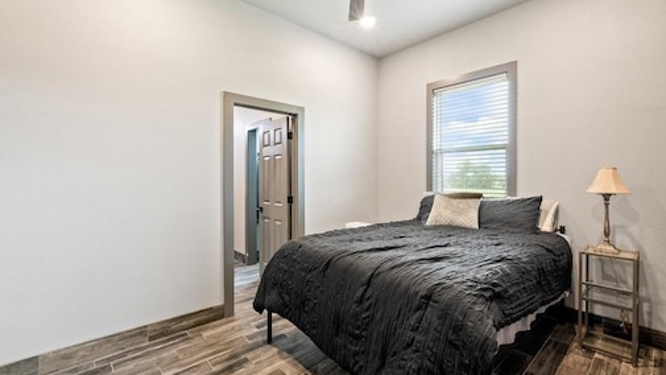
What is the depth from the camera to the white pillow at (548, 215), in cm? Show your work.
Edge pixels: (550, 199), (547, 232)
True size across the line of sight: about 30.7 cm
Size in pixels = sqrt((550 - 547)^2 + (232 - 199)^2) = 33 px
Focal length: about 320 px
Distance from the camera = focal length * true size / size in pixels = 320 * 30.7 / 33 = 297.7 cm
